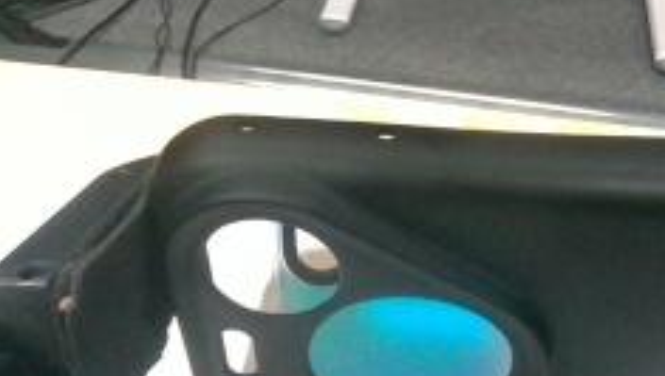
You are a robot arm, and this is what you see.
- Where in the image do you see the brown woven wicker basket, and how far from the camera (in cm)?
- No brown woven wicker basket in view, so I can't say.
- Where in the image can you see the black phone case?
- (448, 244)
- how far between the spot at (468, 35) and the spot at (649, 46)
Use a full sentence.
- Going straight from the spot at (468, 35) to the spot at (649, 46) covers 41 centimeters.
